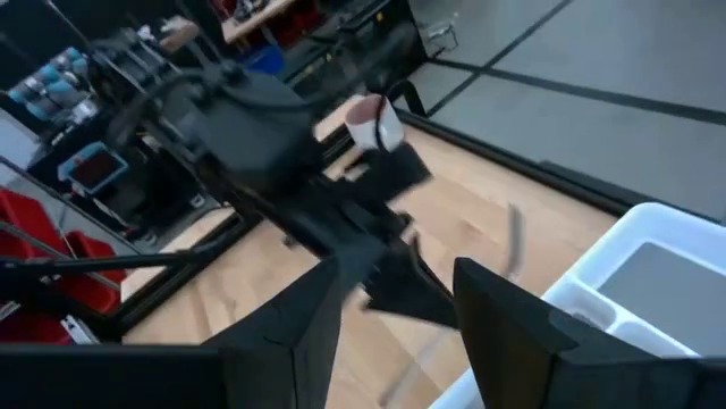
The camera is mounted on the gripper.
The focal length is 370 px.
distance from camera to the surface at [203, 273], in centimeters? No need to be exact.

75 centimeters

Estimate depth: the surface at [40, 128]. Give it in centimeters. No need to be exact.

247 centimeters

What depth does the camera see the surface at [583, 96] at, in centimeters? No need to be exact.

182 centimeters

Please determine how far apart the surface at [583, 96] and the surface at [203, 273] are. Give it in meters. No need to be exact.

1.91 meters

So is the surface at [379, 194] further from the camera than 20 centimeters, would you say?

yep

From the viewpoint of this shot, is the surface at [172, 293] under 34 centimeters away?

nope

